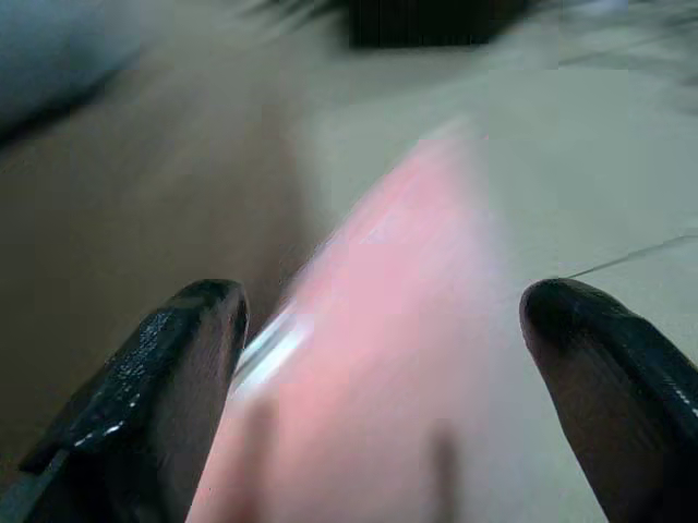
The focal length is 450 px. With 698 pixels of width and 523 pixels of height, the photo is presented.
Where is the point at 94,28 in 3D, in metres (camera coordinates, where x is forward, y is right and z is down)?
(0.244, -0.141, -0.127)

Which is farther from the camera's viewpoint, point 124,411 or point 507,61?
point 507,61

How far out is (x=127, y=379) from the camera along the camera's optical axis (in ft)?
0.208

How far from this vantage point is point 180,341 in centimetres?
7.2

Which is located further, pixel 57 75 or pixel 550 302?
pixel 57 75

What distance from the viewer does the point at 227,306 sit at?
0.304 ft

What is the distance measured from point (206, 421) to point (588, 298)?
0.242 feet

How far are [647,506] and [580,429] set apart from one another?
16 millimetres

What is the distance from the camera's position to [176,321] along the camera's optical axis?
76 millimetres

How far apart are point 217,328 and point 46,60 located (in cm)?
22.4

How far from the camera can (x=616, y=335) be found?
0.072 meters

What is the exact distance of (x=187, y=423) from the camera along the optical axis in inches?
2.84

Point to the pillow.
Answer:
(382, 361)

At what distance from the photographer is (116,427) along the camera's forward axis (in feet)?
0.190

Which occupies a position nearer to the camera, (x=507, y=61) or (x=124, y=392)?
(x=124, y=392)

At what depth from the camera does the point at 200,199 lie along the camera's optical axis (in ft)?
0.746

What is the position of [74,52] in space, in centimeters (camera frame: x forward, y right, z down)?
(23.9, -14.8, -11.2)
